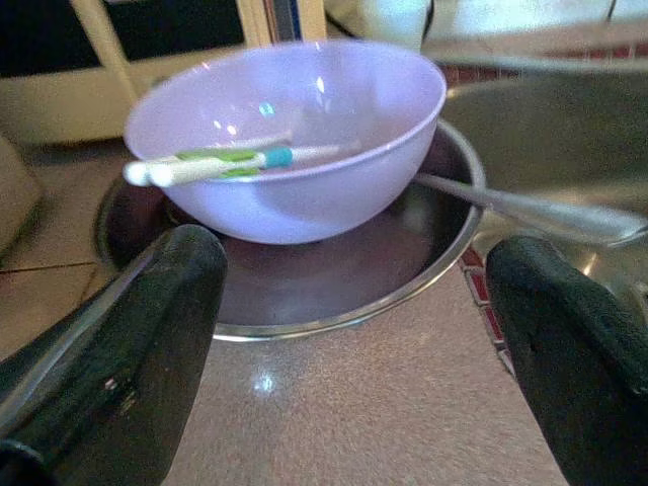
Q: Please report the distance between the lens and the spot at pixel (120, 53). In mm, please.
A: 228 millimetres
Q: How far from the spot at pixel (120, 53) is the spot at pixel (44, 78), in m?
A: 0.050 metres
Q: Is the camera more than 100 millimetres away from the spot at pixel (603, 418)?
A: no
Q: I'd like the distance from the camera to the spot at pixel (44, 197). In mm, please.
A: 230 millimetres
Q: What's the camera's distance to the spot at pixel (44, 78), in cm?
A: 23.5 centimetres
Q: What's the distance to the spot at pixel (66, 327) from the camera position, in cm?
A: 6.9 centimetres
